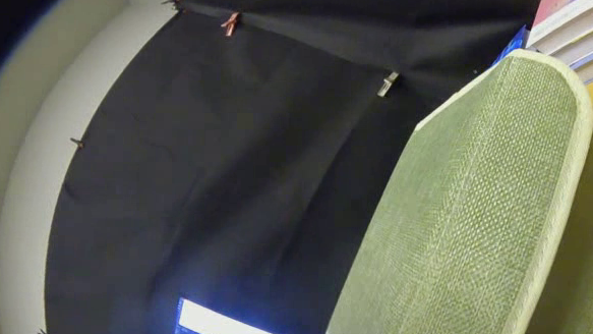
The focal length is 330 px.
Not the pixel distance, the real one: how far is point [429, 266] from the storage box at [483, 266] (m)? Leave out the unit.
0.023

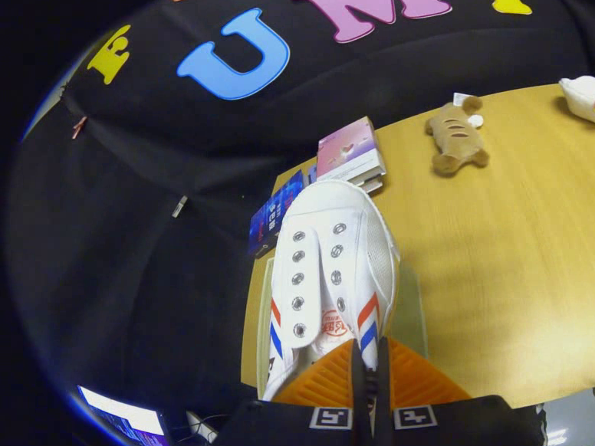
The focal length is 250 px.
Not the pixel distance, the real one: how far is point [264, 405] from the plush toy at [456, 137] (m)? Leave out the unit.
0.542

